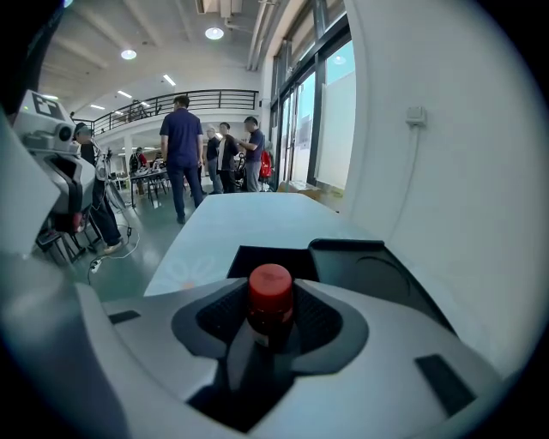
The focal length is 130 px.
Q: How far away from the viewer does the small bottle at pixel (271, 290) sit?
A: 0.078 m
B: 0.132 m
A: A: 0.078 m
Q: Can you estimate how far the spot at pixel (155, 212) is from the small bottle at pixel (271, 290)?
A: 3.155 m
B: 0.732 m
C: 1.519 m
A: A: 3.155 m
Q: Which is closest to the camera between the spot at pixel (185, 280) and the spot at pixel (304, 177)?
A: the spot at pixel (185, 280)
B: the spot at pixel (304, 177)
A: A: the spot at pixel (185, 280)
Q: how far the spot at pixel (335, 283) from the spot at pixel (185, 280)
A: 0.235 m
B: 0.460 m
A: A: 0.235 m
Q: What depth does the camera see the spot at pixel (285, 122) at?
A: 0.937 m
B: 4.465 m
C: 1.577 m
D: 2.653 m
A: D: 2.653 m
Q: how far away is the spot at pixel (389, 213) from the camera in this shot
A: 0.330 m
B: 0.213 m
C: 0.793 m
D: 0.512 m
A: D: 0.512 m
